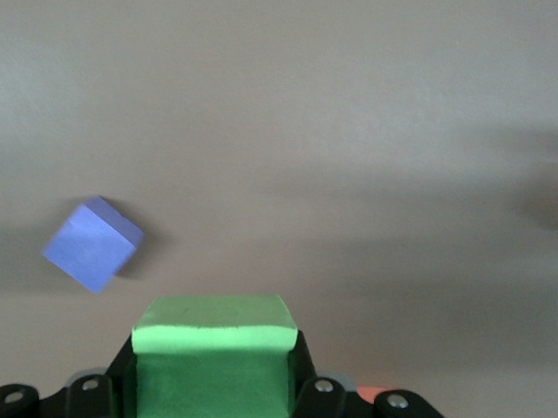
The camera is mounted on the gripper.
Operator: Planning a pinch grasp: is the purple block narrower than the 3 centimeters finger gap? Return a boolean.
Robot: False
Operator: I want to know how far the purple block is from the camera.
Robot: It's roughly 34.9 centimeters from the lens.
